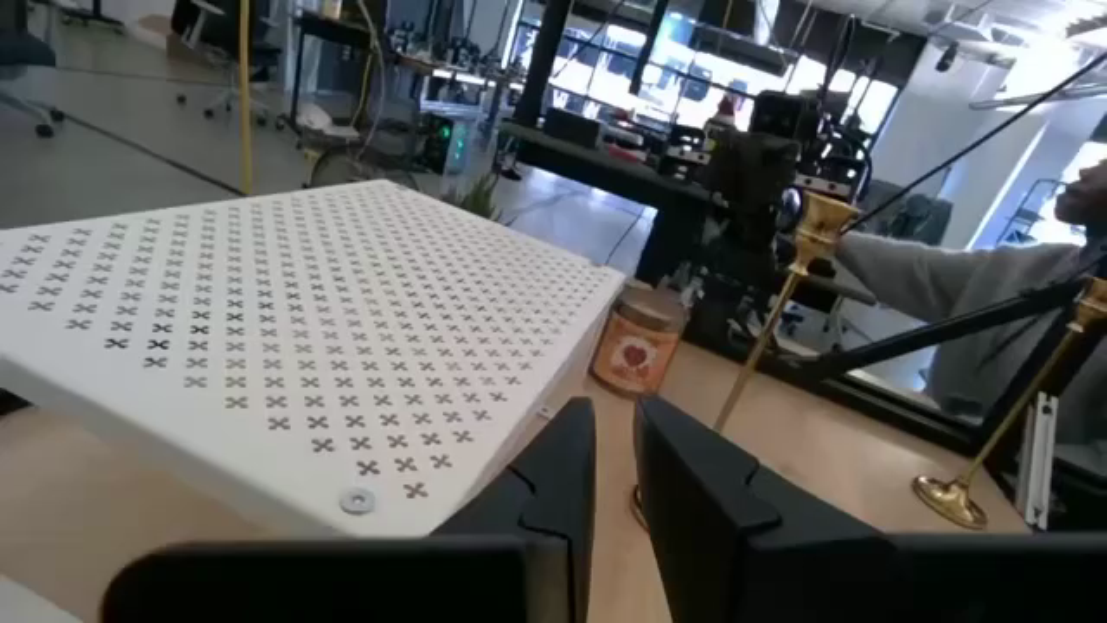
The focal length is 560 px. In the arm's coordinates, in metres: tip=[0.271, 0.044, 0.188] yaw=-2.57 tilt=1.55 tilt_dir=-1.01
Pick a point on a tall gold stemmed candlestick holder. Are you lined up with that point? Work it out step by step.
Tall gold stemmed candlestick holder: at (827, 213)
Where the gripper would land if lowered vertically: below the image
Gap right in the image ~ 0.132 m
Gap up in the image ~ 0.210 m
Image right, in the arm's axes = (cos(yaw), sin(yaw)) = (cos(-2.57), sin(-2.57)) = (-0.841, -0.541)
Image up, in the arm's axes = (-sin(yaw), cos(yaw)) = (0.541, -0.841)
Move = gap right * image right + gap up * image up = 0.132 * (-0.841, -0.541) + 0.210 * (0.541, -0.841) = (0.003, -0.248) m
Goal = tip + move = (0.271, 0.044) + (0.003, -0.248) = (0.274, -0.204) m
Length of the move = sqrt(0.003**2 + (-0.248)**2) = 0.248 m
Lined up (within 0.02 m)? 0.248 >= 0.02, so no
